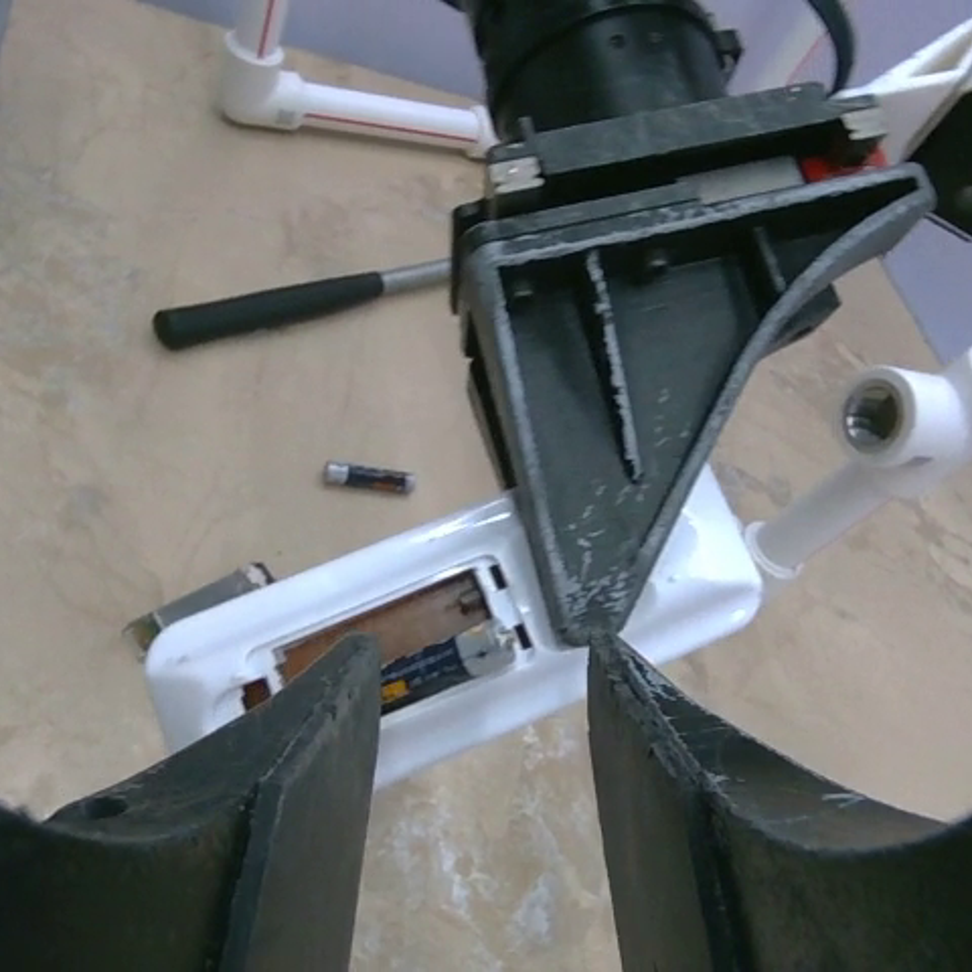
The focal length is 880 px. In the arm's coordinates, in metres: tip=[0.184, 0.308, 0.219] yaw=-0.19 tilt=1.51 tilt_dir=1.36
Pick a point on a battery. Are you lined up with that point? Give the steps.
Battery: pixel (343, 474)
Going straight down, the gripper lands at: (404, 751)
Offset right in the picture ≈ 0.005 m (as if seen from straight overhead; perspective puts the point's pixel left of the landing spot)
Offset up in the picture ≈ 0.192 m
Picture right, in the arm's axes = (cos(yaw), sin(yaw)) = (cos(-0.19), sin(-0.19)) = (0.982, -0.189)
Picture up, in the arm's axes = (-sin(yaw), cos(yaw)) = (0.189, 0.982)
Move = offset right × picture right + offset up × picture up = 0.005 × (0.982, -0.189) + 0.192 × (0.189, 0.982) = (0.041, 0.188) m
Goal = tip + move = (0.184, 0.308) + (0.041, 0.188) = (0.225, 0.496) m
Length of the move = √(0.041² + 0.188²) = 0.192 m
Lined up (within 0.02 m)? 0.192 ≥ 0.02, so no
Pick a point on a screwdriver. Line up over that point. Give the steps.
Screwdriver: pixel (272, 308)
Going straight down, the gripper lands at: (404, 751)
Offset right in the picture ≈ -0.043 m
Offset up in the picture ≈ 0.279 m
Picture right, in the arm's axes = (cos(yaw), sin(yaw)) = (cos(-0.19), sin(-0.19)) = (0.982, -0.189)
Picture up, in the arm's axes = (-sin(yaw), cos(yaw)) = (0.189, 0.982)
Move = offset right × picture right + offset up × picture up = -0.043 × (0.982, -0.189) + 0.279 × (0.189, 0.982) = (0.011, 0.282) m
Goal = tip + move = (0.184, 0.308) + (0.011, 0.282) = (0.195, 0.590) m
Length of the move = √(0.011² + 0.282²) = 0.282 m
Lined up to begin with (within 0.02 m)? 0.282 ≥ 0.02, so no
